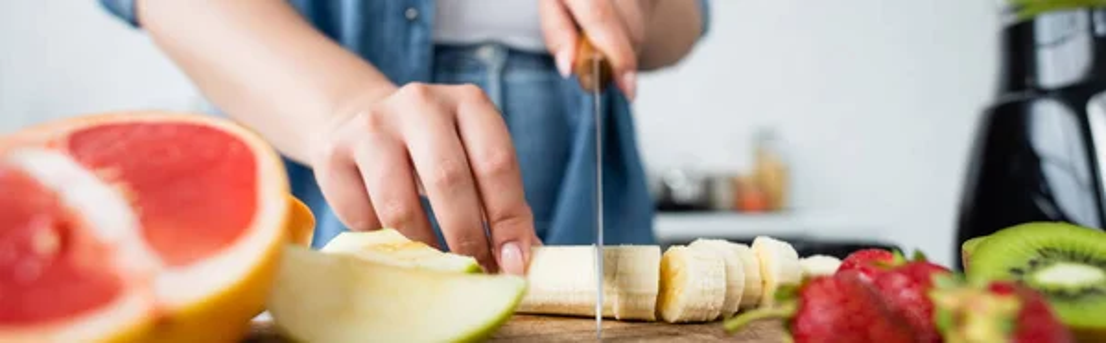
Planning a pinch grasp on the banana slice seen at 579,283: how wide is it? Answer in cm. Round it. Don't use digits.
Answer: three centimetres
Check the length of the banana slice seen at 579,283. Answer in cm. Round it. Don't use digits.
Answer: six centimetres
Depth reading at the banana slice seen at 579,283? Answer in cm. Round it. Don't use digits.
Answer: fifty-four centimetres
